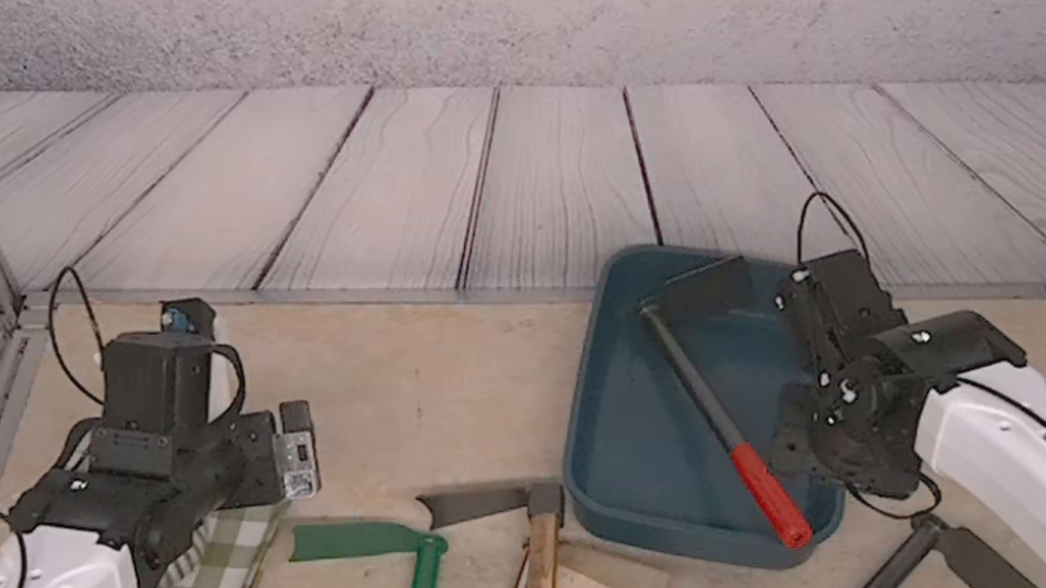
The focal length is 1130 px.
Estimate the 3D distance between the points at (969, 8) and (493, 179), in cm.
47.0
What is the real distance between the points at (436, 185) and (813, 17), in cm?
39.6
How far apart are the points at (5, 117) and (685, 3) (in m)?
0.658
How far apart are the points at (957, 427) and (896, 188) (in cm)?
64.7
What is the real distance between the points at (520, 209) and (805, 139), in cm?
29.7
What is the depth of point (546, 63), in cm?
106.1
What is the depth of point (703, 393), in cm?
108.0
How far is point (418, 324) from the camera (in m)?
1.218
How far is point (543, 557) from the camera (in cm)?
96.5
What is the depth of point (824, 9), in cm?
101.9
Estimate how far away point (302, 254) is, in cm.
123.7
